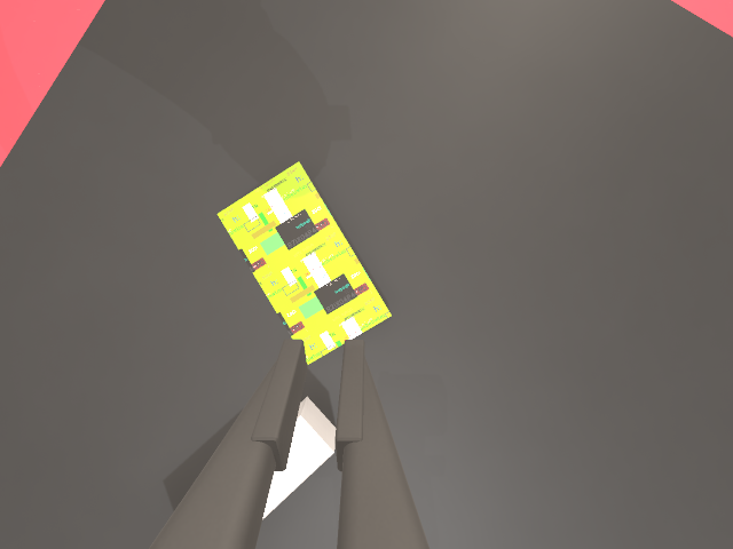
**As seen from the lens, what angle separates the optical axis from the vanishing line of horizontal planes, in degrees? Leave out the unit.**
86

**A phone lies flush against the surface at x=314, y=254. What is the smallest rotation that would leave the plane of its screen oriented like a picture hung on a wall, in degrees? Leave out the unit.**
82

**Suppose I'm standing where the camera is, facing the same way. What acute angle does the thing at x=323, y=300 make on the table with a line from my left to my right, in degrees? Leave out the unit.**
59

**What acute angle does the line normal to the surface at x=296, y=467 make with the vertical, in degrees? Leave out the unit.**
0

